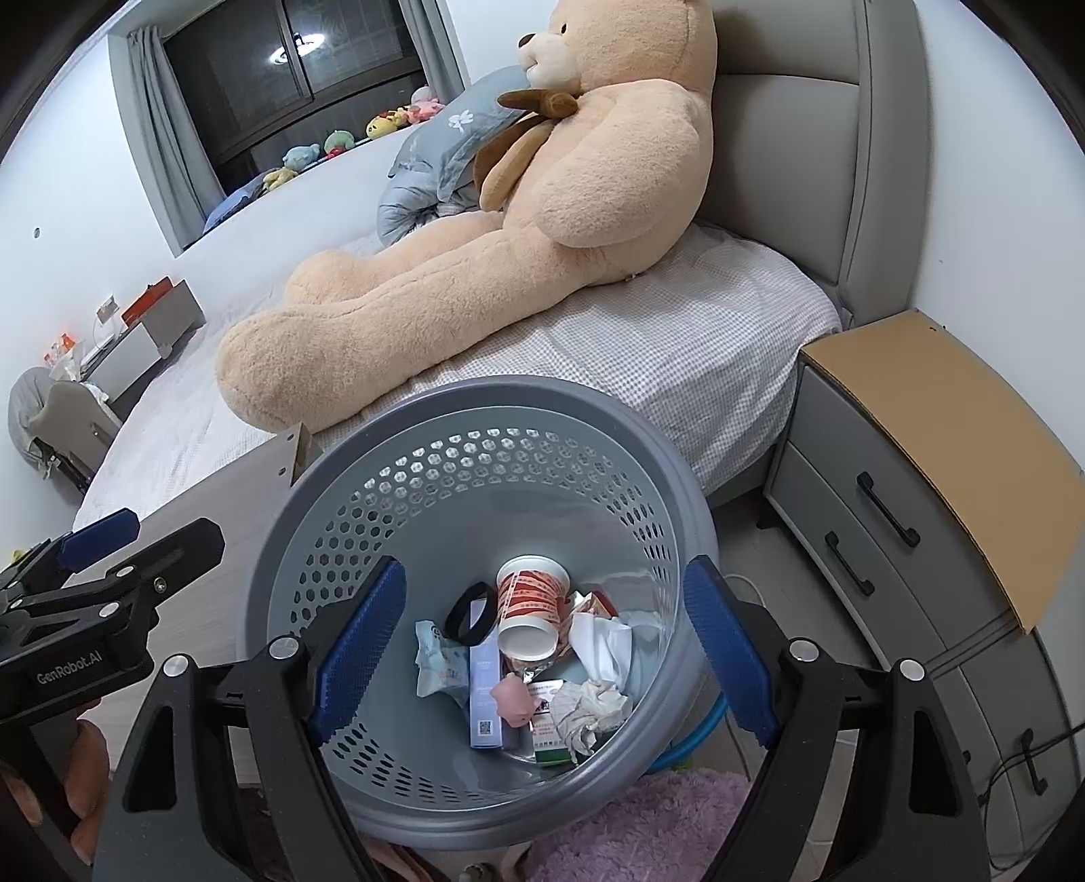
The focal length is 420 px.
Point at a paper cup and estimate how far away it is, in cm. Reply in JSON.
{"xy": [533, 586], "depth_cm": 36.0}
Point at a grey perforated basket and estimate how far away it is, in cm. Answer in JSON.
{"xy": [472, 475], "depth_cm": 31.6}
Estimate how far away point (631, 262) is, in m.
0.552
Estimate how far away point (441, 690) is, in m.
0.313
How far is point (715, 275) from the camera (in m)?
0.570
